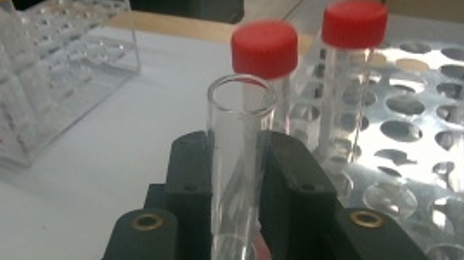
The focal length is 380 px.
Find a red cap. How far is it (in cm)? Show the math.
Pixel: (265, 39)
Opposite edges: (232, 50), (296, 50)
Size in pixels = 296 - 232 = 64 px
Physical size ≈ 2.0 cm
Distance = focal length × physical size / size in pixels = 380 × 2.0 / 64 = 11.9 cm
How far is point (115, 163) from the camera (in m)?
0.282
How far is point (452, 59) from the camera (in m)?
0.222
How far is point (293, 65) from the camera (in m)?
0.119
